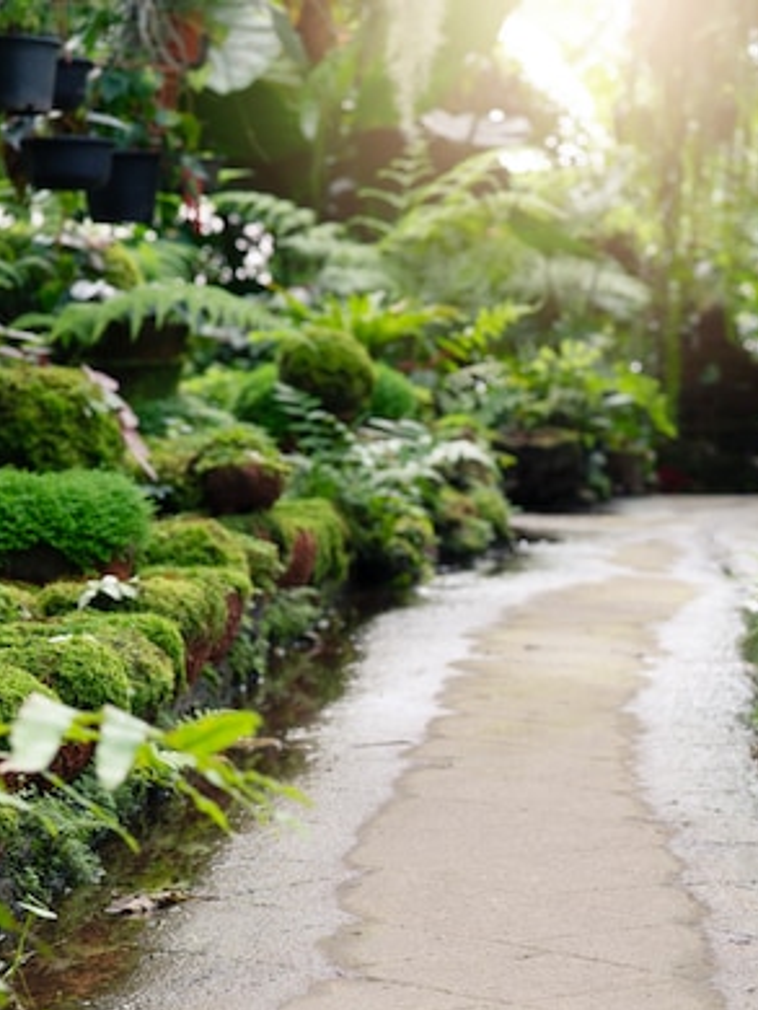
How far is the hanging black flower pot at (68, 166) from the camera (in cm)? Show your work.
Opposite edges: (23, 161), (112, 161)
Real size ≈ 36.5 cm
Size in the image = 112 - 23 = 89 px
Focal length ≈ 1880 px
Distance from the camera = focal length * real size / size in the image = 1880 * 36.5 / 89 = 771.0 cm
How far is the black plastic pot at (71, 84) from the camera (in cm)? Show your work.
Opposite edges: (77, 56), (67, 112)
Real size ≈ 23.2 cm
Size in the image = sqrt((77 - 67)^2 + (112 - 56)^2) = 57 px
Distance from the camera = focal length * real size / size in the image = 1880 * 23.2 / 57 = 765.2 cm
